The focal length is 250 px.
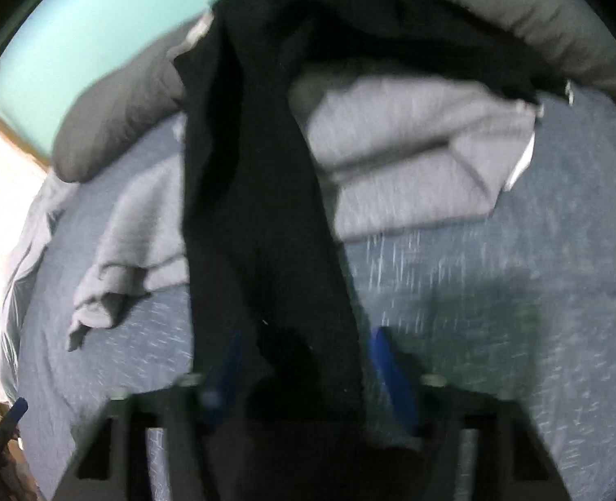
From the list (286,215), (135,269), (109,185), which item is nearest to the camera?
(286,215)

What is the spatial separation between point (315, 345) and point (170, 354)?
0.12m

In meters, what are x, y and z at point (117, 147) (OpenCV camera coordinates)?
(-0.453, -0.254, 0.433)

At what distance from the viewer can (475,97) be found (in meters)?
0.14

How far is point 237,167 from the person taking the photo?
18.4 centimetres

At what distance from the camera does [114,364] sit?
18.0cm

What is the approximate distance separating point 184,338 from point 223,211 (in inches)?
4.05

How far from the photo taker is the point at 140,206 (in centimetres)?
22.6

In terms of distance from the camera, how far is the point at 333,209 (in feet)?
0.55

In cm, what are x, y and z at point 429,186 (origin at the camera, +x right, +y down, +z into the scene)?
(8.1, -4.4, 15.1)

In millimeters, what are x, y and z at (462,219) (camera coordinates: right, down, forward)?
(101, -22, 141)

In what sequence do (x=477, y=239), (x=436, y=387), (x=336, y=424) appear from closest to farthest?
(x=436, y=387) < (x=336, y=424) < (x=477, y=239)

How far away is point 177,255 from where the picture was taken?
20.5 cm

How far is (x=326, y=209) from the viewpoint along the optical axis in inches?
6.73

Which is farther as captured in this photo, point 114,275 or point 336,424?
point 114,275

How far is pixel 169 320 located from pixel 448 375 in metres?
0.21

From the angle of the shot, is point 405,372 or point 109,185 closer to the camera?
point 405,372

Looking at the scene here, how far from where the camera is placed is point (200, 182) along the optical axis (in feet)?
0.59

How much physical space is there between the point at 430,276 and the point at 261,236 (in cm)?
11.2

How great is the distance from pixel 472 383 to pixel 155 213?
0.985 ft

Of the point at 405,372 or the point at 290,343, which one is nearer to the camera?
the point at 405,372

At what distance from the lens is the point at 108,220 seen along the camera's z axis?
335 mm

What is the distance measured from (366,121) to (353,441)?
0.682 feet
